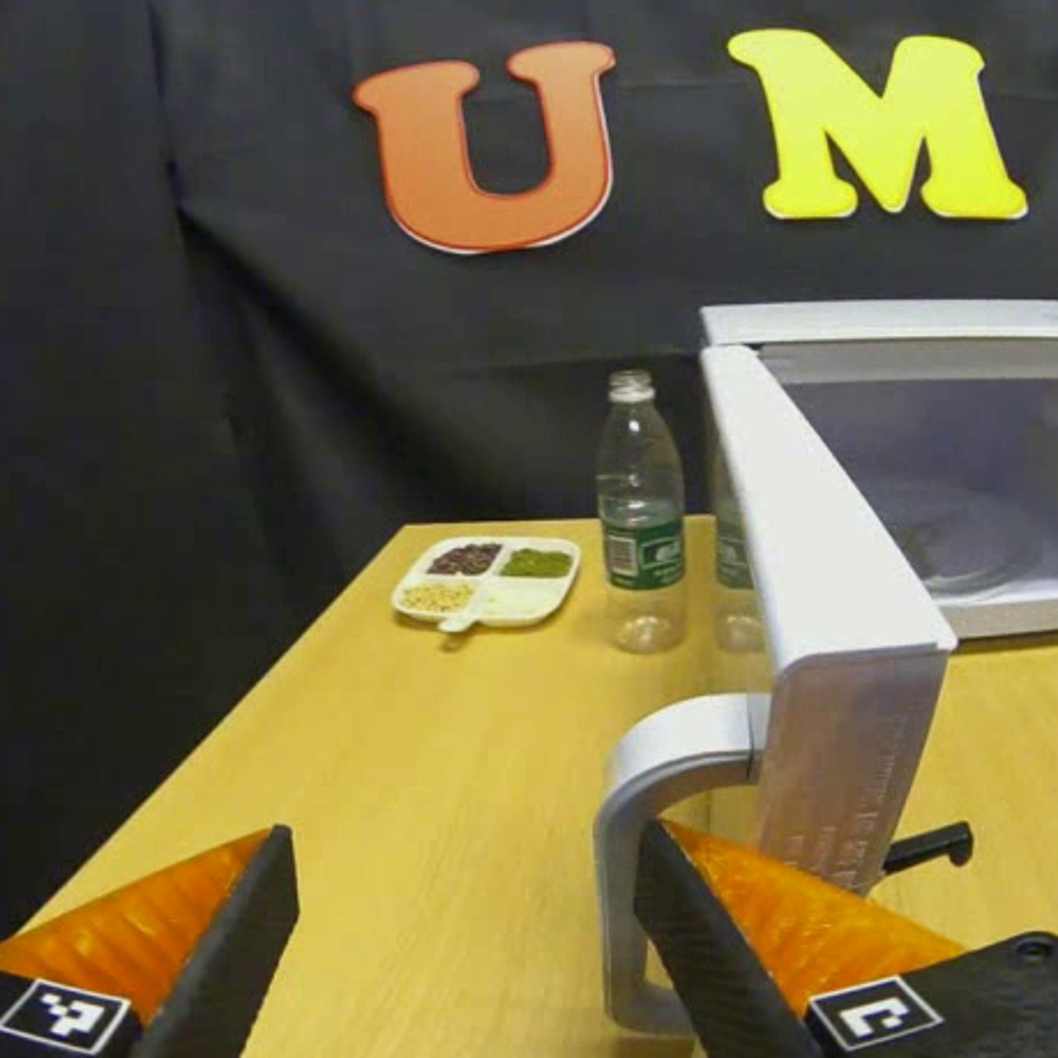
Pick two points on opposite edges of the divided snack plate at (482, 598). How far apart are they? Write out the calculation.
Actual span ≈ 14.9 cm
Opposite edges: (397, 584), (570, 584)
Apparent span = 570 - 397 = 173 px
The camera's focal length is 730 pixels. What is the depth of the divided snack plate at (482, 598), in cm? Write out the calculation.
Distance from the camera = focal length · actual span / apparent span = 730 · 14.9 / 173 = 62.9 cm
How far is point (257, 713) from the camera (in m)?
0.482
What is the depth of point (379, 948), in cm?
28.3
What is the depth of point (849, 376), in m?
0.364
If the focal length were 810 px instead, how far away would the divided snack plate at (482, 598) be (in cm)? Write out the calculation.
Distance from the camera = focal length · actual span / apparent span = 810 · 14.9 / 173 = 69.8 cm
